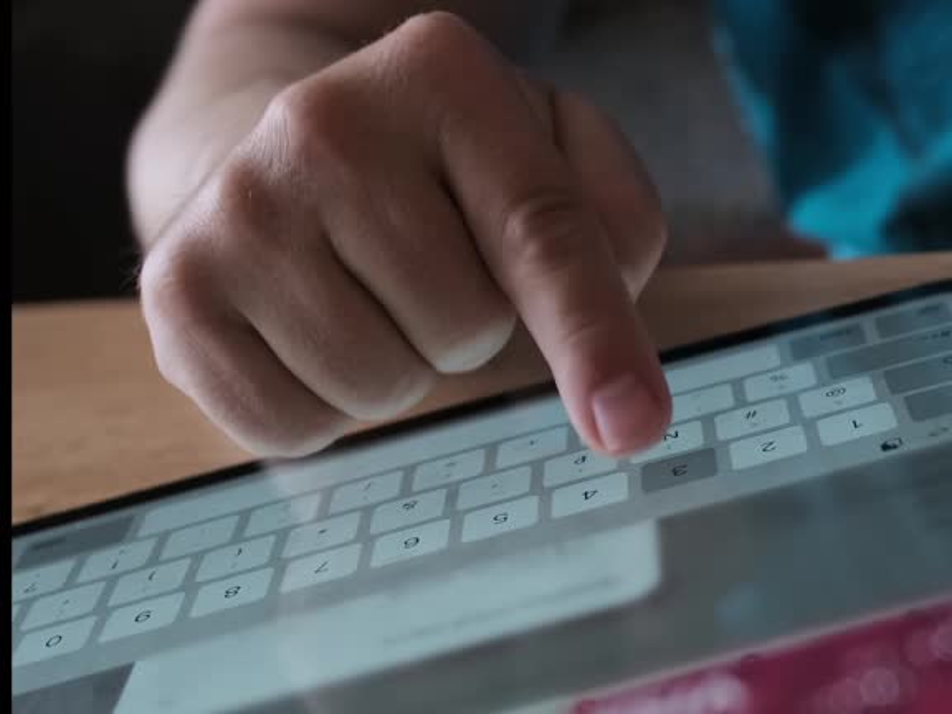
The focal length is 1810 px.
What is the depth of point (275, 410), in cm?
31.5
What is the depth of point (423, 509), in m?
0.301
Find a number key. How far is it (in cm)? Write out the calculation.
Position in the image: (142, 617)
Opposite edges: (99, 637), (184, 600)
Apparent size = √((184 - 99)² + (637 - 600)²) = 93 px
Real size ≈ 1.5 cm
Distance from the camera = focal length · real size / apparent size = 1810 · 1.5 / 93 = 29.2 cm
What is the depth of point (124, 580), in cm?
30.6
